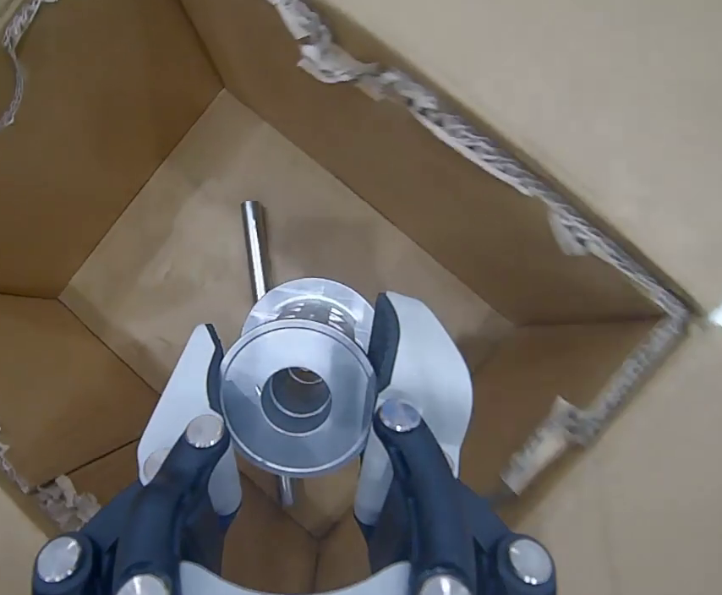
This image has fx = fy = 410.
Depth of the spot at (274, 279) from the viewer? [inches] 12.0 inches
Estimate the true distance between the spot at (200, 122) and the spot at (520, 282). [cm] 26.2 centimeters
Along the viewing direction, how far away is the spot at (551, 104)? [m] 0.154 meters
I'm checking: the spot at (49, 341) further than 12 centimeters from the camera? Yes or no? yes
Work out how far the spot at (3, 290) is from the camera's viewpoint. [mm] 250 millimeters
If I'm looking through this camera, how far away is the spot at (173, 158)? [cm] 30.8 centimeters
